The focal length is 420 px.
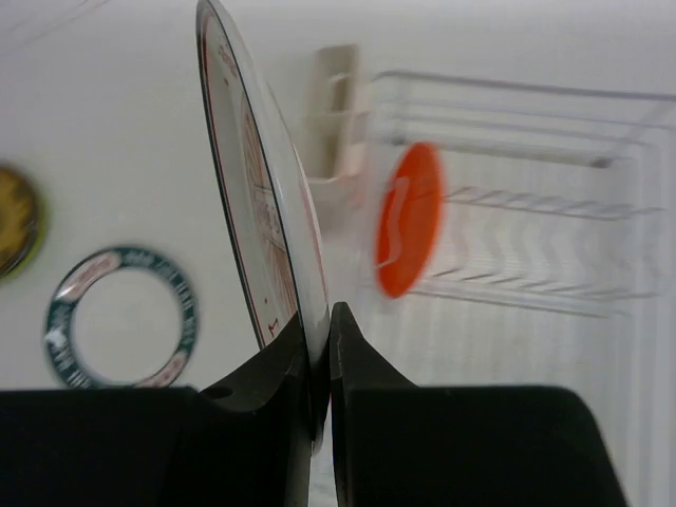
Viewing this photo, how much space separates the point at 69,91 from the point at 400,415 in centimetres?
65.8

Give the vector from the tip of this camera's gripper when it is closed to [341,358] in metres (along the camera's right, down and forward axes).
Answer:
(0.006, 0.003, -0.058)

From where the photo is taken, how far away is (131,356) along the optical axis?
46.4 cm

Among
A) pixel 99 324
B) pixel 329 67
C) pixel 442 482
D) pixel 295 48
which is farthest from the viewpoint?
pixel 295 48

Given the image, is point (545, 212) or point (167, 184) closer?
point (545, 212)

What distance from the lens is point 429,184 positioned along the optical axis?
1.179 feet

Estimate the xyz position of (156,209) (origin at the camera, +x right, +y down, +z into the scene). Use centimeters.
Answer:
(-22.1, -5.6, 50.1)

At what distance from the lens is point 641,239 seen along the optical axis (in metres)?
0.45

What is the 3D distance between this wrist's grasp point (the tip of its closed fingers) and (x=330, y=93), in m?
0.26

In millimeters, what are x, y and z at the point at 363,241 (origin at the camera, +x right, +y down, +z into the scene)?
(27, -17, 477)

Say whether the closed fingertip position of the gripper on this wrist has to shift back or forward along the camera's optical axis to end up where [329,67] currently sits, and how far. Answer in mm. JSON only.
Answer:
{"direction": "forward", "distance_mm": 210}

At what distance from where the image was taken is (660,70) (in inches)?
19.17

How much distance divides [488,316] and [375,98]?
285mm

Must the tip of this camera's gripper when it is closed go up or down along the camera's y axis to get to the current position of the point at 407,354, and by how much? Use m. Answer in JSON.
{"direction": "down", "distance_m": 0.087}

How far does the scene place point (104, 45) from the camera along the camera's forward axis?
54.3 centimetres

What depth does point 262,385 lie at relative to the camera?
0.08 meters

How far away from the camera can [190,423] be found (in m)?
0.03

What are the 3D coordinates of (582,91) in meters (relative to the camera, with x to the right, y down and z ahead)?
(0.286, -0.195, 0.487)

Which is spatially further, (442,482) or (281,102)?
(281,102)

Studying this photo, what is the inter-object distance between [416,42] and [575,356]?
409 mm

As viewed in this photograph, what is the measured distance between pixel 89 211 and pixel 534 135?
1.771 ft

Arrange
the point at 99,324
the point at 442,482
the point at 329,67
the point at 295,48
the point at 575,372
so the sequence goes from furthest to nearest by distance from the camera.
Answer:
the point at 295,48
the point at 99,324
the point at 575,372
the point at 329,67
the point at 442,482

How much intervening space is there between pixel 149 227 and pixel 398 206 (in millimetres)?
300

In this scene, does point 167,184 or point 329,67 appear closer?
point 329,67

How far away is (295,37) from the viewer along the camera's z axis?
0.53 metres

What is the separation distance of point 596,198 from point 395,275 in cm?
25.7

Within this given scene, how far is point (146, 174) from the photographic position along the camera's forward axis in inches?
20.05
